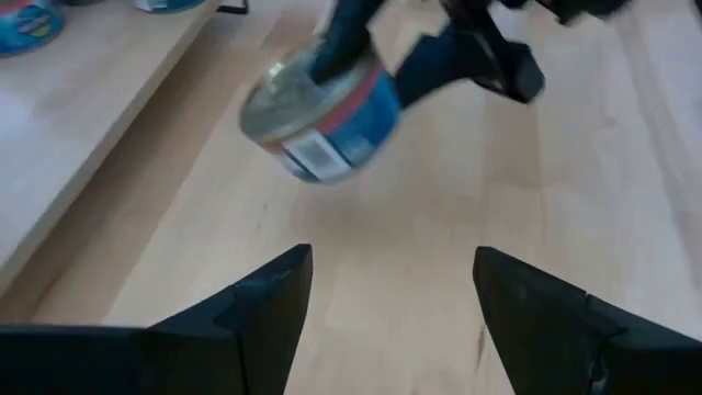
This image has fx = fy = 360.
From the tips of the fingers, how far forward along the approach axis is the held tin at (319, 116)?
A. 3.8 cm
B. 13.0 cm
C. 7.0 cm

C

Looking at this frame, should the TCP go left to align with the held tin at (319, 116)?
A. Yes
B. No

A

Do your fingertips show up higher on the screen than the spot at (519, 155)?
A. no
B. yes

A

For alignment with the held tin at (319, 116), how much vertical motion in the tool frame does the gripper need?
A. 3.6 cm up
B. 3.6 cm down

A

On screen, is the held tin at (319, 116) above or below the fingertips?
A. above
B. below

A

